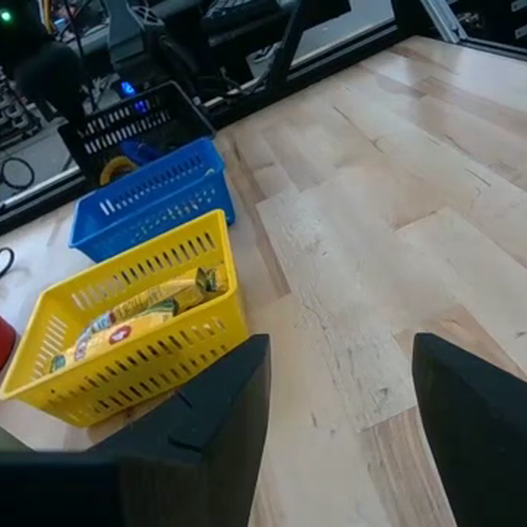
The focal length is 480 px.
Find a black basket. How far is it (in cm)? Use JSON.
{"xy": [155, 117], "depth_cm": 60.3}
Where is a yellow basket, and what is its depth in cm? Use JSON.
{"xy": [119, 378], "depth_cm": 28.6}
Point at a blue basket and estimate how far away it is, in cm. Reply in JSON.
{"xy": [174, 195], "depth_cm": 41.4}
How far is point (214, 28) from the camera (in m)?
0.95
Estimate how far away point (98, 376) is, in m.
0.28
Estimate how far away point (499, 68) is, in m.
0.51
